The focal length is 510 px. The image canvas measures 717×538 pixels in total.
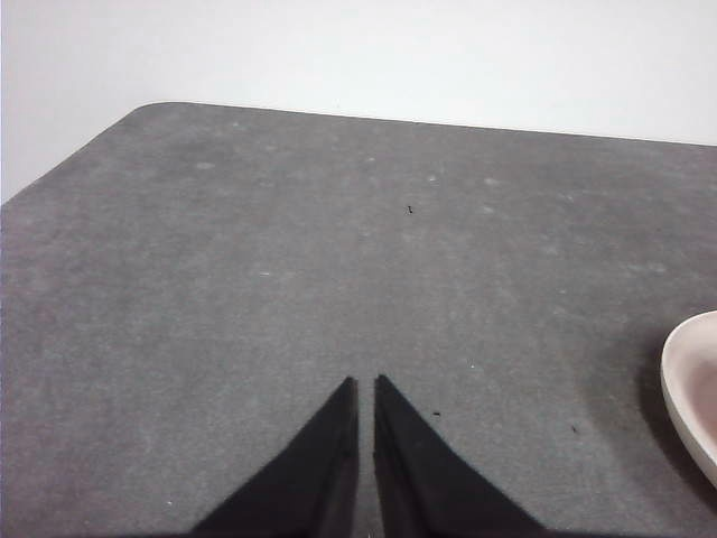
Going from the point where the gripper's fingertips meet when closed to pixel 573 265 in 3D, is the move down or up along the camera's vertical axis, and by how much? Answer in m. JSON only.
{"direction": "up", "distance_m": 0.033}

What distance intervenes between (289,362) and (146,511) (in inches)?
4.15

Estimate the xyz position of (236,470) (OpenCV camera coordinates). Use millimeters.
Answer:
(-60, 93, 236)

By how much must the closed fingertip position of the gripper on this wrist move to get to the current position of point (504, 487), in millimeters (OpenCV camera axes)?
(64, 72, 117)

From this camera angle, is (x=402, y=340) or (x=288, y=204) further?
(x=288, y=204)

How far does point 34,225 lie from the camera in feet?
1.316

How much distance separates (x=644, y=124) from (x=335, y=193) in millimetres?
493

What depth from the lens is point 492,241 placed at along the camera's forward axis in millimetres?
440

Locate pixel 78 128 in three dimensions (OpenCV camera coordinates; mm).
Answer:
(-403, -198, 716)

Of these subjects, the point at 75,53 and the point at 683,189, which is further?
the point at 75,53

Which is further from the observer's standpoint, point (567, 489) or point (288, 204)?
point (288, 204)

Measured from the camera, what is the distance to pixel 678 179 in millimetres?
603

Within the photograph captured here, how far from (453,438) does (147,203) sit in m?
0.334

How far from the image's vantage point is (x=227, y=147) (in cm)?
57.6

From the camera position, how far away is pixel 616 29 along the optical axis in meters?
0.650

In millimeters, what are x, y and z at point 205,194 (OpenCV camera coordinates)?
(-149, -70, 471)

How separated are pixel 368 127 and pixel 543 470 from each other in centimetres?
52.6

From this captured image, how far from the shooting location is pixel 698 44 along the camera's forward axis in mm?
658

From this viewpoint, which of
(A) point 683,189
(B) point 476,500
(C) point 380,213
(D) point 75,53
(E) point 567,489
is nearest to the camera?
(B) point 476,500

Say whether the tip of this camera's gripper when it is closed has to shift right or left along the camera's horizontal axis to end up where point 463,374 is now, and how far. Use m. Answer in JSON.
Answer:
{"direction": "right", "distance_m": 0.056}

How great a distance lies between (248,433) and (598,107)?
2.177 feet

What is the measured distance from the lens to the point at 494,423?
0.890ft

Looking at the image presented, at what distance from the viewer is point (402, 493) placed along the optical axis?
0.263 feet

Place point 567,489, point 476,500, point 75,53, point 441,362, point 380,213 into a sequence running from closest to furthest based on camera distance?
point 476,500 → point 567,489 → point 441,362 → point 380,213 → point 75,53

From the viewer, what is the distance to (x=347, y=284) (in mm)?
368

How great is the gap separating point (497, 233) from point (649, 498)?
255mm

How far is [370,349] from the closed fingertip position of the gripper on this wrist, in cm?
18.9
